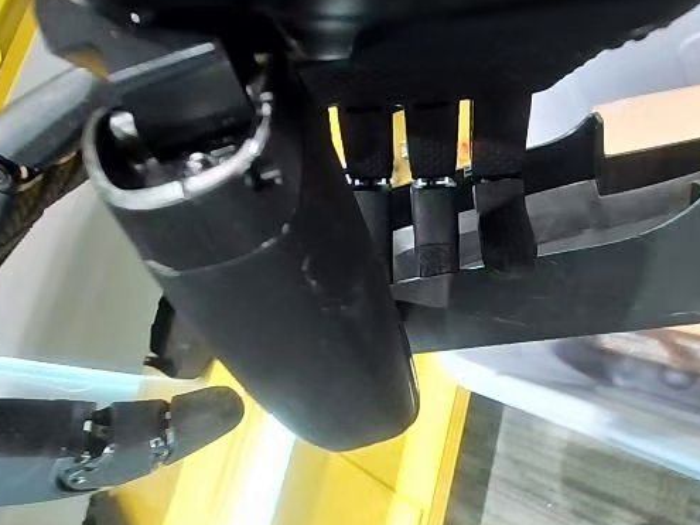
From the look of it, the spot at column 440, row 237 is 5 inches from the camera.
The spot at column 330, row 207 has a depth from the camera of 3 inches.
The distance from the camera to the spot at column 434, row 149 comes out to 5 inches.
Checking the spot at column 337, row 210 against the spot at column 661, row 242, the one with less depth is the spot at column 337, row 210.
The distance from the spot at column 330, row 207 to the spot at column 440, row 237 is 2 inches.
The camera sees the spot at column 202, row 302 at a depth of 3 inches.
